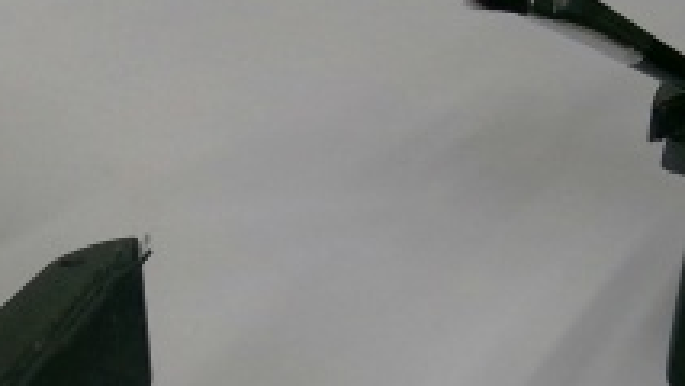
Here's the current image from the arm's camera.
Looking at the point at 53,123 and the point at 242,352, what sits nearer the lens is the point at 242,352.
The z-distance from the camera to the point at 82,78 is 11.0 inches.
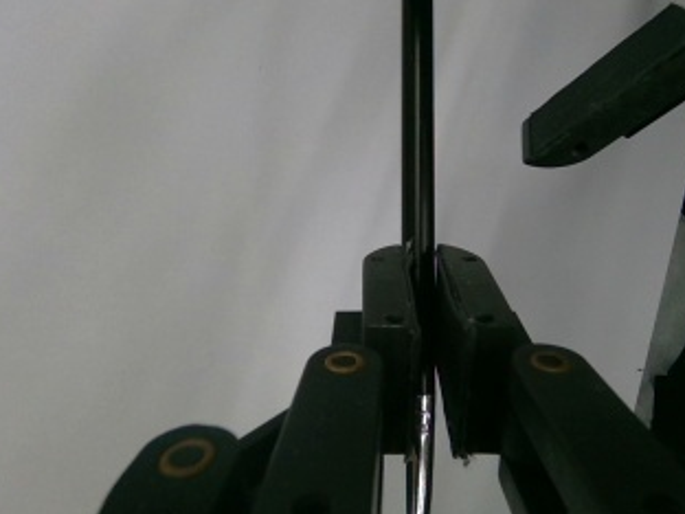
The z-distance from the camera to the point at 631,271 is 7.7 inches.
